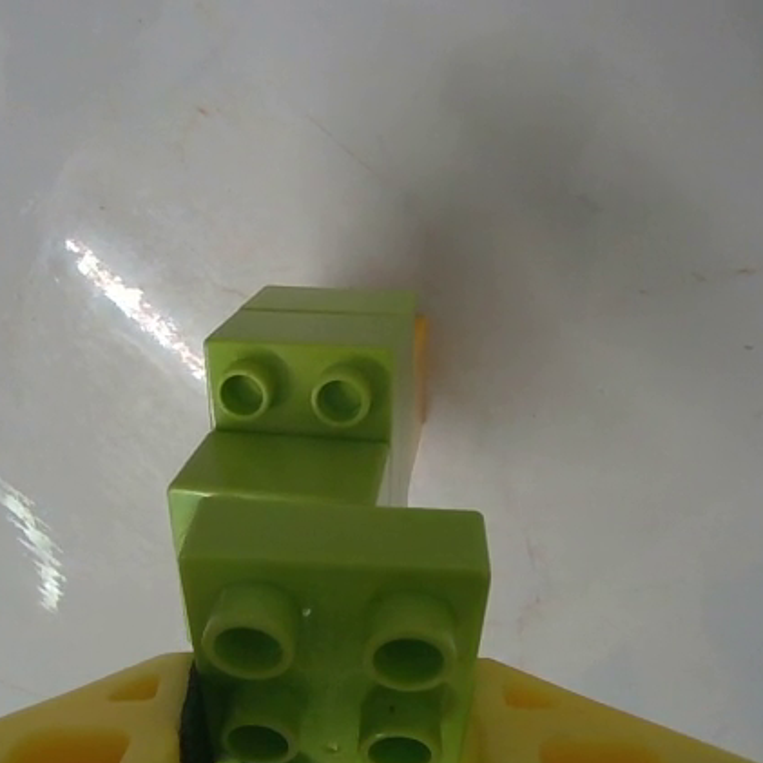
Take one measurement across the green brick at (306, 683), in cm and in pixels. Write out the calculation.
True size ≈ 3.0 cm
Endpoints: (202, 678), (470, 693)
Apparent size = √((470 - 202)² + (693 - 678)²) = 268 px
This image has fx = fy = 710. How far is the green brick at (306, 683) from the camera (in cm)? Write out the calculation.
Distance = focal length × true size / apparent size = 710 × 3.0 / 268 = 7.9 cm
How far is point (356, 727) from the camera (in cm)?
8.3
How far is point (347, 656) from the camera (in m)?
0.079
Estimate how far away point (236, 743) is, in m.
0.083
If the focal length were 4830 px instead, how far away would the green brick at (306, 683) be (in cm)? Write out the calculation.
Distance = focal length × true size / apparent size = 4830 × 3.0 / 268 = 54.1 cm
